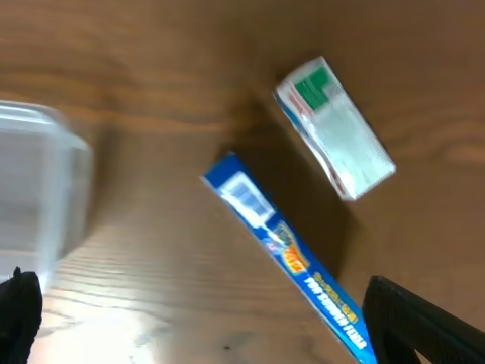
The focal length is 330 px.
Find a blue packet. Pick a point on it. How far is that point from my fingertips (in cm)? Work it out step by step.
Where the fingertips would meet: at (200, 301), depth ≈ 9.5 cm
Blue packet: at (229, 180), depth ≈ 21.3 cm
Ahead = object depth - fingertip depth = 21.3 - 9.5 = 11.8 cm
Right of the fingertips ≈ 1.9 cm
Down from the fingertips ≈ -3.5 cm
Straight-line distance = sqrt(ahead^2 + right^2 + down^2) = sqrt(11.8^2 + 1.9^2 + (-3.5)^2) = 12.5 cm
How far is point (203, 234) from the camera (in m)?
0.32
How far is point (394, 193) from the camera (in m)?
0.32
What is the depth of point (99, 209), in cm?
31.2
